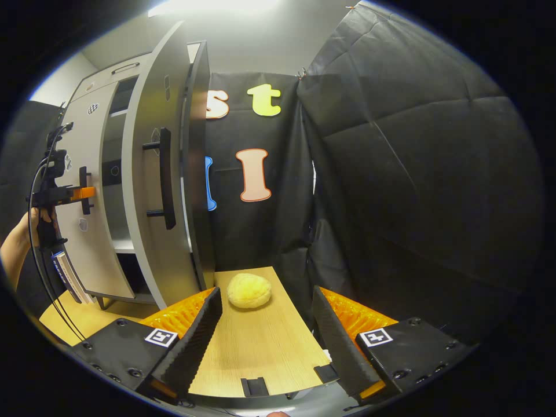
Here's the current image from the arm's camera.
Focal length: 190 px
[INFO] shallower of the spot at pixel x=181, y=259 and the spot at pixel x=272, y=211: the spot at pixel x=181, y=259
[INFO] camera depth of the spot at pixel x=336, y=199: 74cm
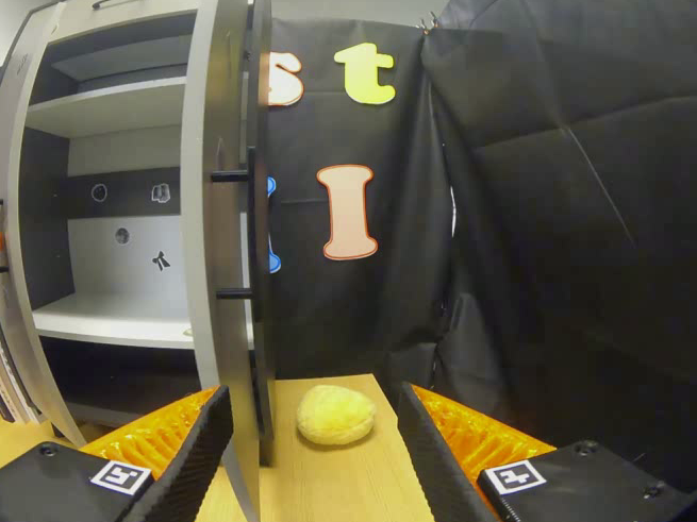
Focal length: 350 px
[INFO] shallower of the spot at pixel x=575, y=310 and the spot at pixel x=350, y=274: the spot at pixel x=575, y=310
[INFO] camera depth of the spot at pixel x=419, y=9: 93cm
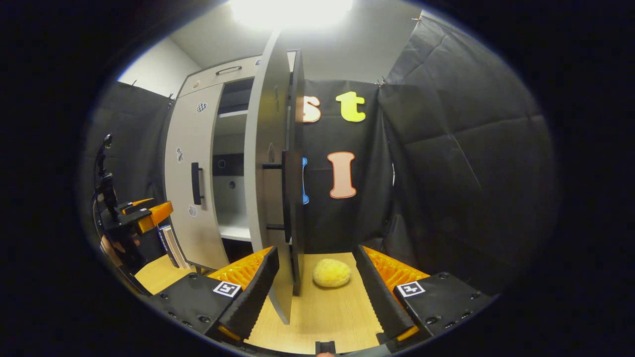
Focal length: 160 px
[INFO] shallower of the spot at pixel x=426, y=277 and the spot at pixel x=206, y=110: the spot at pixel x=426, y=277
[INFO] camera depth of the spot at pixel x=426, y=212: 53cm
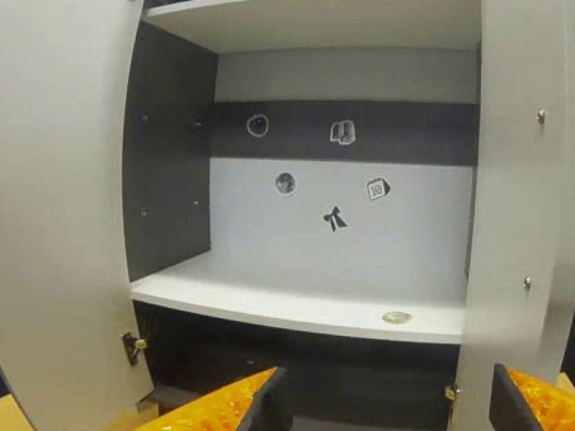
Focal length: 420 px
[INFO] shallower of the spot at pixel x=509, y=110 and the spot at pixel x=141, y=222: the spot at pixel x=509, y=110
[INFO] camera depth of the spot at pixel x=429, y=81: 59cm
